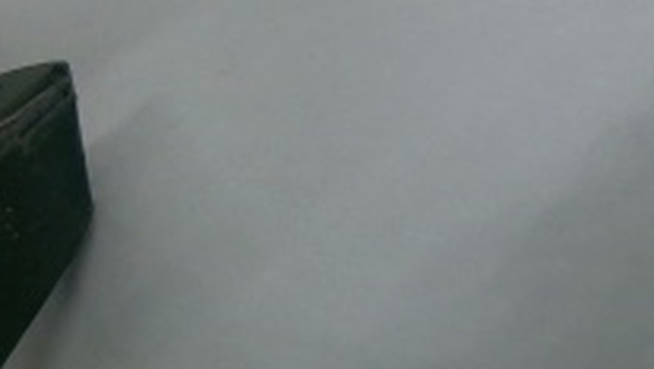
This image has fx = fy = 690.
[INFO] depth of pixel [472, 310]: 0.093 m
[INFO] far object pixel [443, 152] vs pixel [52, 234]: pixel [443, 152]
[INFO] pixel [421, 39] depth estimate: 0.106 m
[INFO] pixel [617, 228] observed depth: 0.096 m
